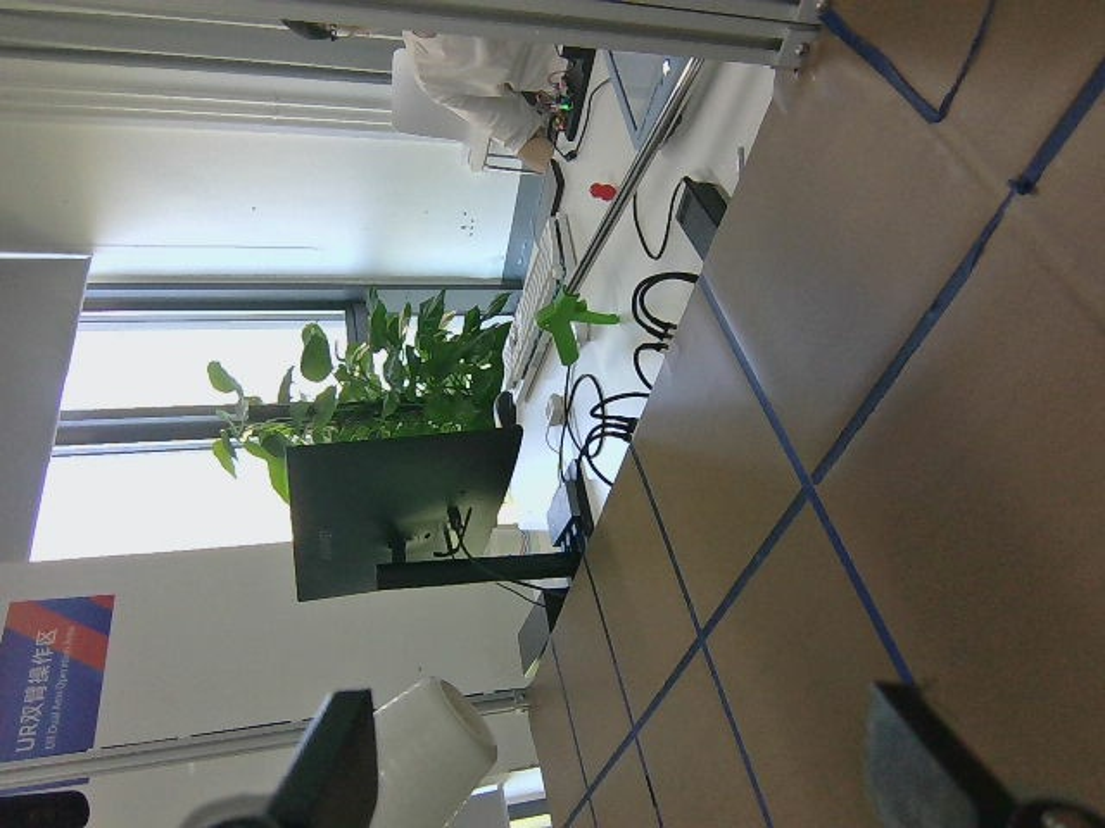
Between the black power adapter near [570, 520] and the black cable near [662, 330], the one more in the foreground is the black cable.
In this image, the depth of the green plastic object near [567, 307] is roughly 1073 mm.
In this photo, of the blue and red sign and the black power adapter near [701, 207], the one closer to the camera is the black power adapter.
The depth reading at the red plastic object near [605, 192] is 1109 mm.
